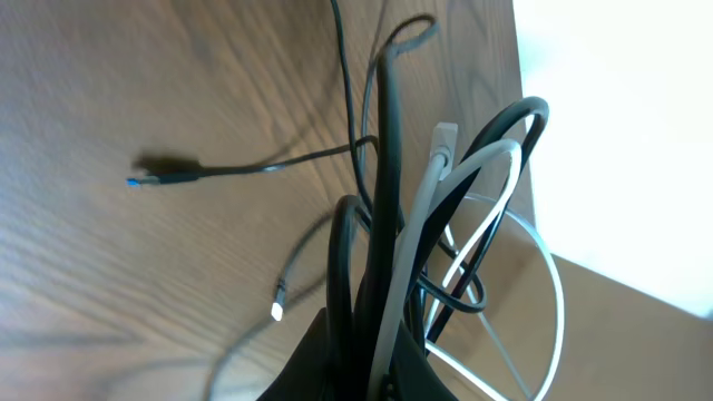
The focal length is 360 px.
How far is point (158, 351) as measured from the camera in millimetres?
289

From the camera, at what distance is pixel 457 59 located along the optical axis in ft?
1.370

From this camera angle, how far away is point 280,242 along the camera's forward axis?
33.5 centimetres

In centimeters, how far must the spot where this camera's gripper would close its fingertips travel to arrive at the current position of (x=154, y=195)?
20.4

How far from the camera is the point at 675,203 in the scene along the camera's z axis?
0.557 m

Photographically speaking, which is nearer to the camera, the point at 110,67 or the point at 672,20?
the point at 110,67

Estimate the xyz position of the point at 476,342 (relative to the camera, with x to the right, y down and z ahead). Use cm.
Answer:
(30.0, 36.2, 92.2)

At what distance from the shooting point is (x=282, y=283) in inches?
14.06

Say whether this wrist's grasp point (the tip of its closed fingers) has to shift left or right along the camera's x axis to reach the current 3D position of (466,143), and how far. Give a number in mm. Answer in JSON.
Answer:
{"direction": "right", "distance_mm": 150}

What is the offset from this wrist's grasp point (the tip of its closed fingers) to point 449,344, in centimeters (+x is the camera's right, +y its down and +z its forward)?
(19.8, 28.0, 69.0)

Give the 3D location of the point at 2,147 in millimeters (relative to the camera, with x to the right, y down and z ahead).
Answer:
(-181, -27, 182)

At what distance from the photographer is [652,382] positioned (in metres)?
0.730

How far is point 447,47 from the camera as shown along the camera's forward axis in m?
0.396

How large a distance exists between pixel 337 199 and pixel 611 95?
39.8 centimetres

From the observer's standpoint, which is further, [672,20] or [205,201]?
[672,20]

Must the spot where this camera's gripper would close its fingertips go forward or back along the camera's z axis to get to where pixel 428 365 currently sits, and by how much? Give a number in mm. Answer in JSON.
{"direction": "back", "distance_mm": 31}

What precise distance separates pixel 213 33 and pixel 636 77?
1.566 feet

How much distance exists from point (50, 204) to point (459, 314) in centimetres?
71.2

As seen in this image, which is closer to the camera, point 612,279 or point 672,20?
point 672,20

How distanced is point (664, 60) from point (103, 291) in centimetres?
57.8

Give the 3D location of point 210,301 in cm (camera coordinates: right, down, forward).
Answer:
(-12.7, 8.5, 30.6)

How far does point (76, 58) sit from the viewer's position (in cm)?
18.8

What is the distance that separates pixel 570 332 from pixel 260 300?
31.55 inches

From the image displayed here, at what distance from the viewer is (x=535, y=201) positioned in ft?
2.665

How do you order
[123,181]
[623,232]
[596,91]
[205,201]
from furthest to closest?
[623,232] > [596,91] > [205,201] > [123,181]

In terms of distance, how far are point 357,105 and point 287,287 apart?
19.2cm

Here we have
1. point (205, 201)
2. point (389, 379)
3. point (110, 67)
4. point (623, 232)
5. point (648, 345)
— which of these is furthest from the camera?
point (648, 345)
